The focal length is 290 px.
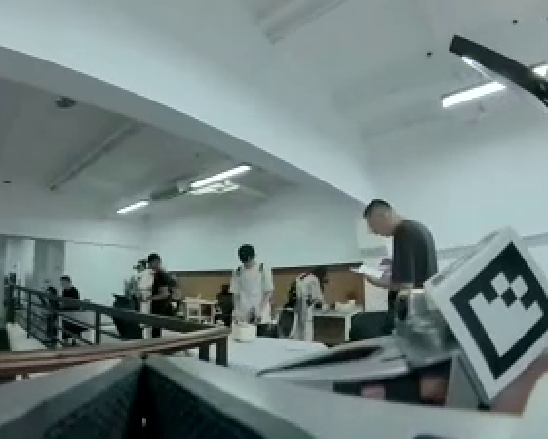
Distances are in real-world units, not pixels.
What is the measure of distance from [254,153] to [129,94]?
107.5 cm

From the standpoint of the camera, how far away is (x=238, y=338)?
94.70 inches

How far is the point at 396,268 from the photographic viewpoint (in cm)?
187.8

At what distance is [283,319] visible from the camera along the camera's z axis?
4.488 m

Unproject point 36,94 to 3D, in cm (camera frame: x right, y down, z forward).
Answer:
(-273.5, -160.3, 257.9)

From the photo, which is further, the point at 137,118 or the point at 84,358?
the point at 137,118

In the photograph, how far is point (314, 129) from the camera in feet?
10.059

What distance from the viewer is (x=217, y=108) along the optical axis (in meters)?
1.748

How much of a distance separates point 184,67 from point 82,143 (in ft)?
11.360

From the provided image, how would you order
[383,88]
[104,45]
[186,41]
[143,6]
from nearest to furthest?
[104,45], [143,6], [186,41], [383,88]

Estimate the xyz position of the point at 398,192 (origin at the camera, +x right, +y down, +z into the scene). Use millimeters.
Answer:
(1807, -374, 4525)

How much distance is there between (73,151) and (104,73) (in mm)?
4024

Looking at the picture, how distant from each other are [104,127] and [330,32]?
3.213 metres

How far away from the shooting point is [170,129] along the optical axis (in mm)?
1606

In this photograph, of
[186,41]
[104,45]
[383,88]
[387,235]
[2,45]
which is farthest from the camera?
[383,88]

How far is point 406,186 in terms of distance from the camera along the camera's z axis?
4.480m

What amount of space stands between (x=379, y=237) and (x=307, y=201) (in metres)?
1.383

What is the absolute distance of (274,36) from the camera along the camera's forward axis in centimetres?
261.4

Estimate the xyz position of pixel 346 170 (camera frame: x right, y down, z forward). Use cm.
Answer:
(84.5, -55.2, 363.7)

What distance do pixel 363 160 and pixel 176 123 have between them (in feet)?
11.192

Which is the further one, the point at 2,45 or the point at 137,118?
the point at 137,118

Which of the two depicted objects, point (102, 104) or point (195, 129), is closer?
point (102, 104)

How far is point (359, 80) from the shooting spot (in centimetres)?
370.4
